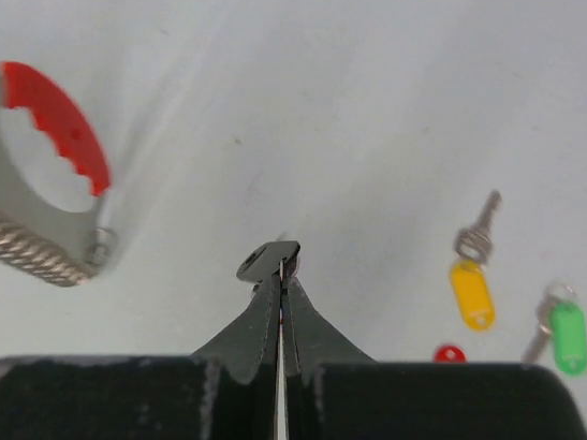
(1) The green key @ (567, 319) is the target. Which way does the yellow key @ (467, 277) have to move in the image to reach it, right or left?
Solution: Right.
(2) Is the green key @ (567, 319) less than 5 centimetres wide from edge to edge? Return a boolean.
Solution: True
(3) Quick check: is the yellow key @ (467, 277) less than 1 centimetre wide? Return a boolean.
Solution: False
